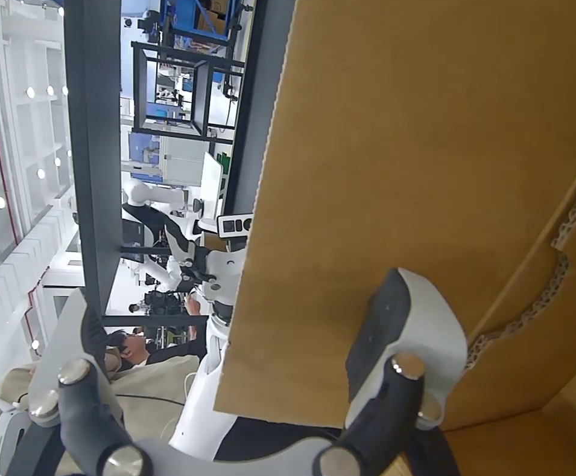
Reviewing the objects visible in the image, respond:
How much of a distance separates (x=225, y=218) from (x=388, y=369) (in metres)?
0.359

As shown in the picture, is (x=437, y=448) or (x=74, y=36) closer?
(x=437, y=448)

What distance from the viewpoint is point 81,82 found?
41.3 centimetres

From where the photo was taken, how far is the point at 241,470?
0.057 m

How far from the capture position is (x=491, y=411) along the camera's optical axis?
0.210 m

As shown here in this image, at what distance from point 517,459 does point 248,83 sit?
0.812m

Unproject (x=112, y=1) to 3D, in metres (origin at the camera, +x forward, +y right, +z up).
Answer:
(0.547, -0.348, 0.475)

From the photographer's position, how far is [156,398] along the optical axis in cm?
74.0

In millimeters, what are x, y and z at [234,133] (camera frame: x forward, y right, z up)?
(791, -147, 273)

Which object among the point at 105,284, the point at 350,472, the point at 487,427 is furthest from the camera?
the point at 105,284

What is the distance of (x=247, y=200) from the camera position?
0.717 meters

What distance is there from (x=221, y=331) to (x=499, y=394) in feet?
0.984

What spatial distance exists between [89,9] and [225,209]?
1.772 ft

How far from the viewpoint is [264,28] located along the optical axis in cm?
68.6

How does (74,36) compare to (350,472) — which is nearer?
(350,472)

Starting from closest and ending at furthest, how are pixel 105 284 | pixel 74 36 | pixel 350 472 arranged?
pixel 350 472
pixel 74 36
pixel 105 284

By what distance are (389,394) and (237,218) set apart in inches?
14.11

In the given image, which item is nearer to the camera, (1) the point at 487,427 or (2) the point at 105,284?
(1) the point at 487,427

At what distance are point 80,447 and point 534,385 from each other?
26.7 cm

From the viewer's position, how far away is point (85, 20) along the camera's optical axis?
0.396 m

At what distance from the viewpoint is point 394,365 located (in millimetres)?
73

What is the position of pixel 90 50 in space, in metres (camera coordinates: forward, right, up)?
(0.427, -0.310, 0.296)

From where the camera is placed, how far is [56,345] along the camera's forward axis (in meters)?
0.079
